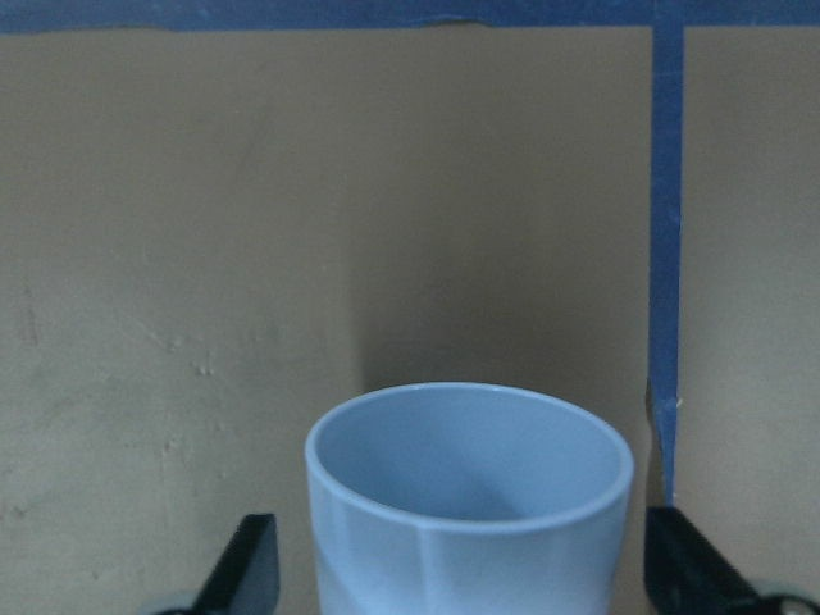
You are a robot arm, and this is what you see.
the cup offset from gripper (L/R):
right: 0.4cm
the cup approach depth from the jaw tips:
2.1cm
